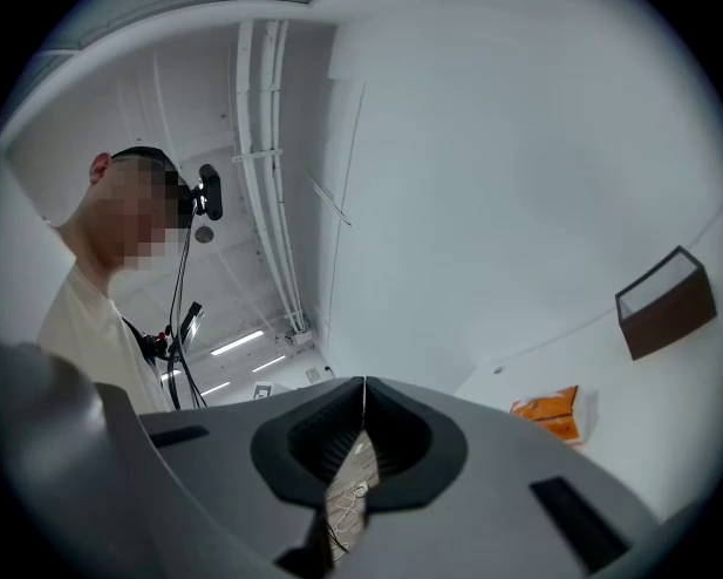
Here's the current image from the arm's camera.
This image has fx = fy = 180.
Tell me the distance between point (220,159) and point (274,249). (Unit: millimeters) approx 1488 mm
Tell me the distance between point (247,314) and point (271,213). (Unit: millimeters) approx 3659 mm
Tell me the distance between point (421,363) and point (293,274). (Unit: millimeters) approx 2235 mm
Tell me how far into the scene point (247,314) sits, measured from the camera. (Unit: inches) Its depth is about 169 in.
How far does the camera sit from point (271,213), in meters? Looks like 1.68 m.
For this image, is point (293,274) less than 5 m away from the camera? Yes
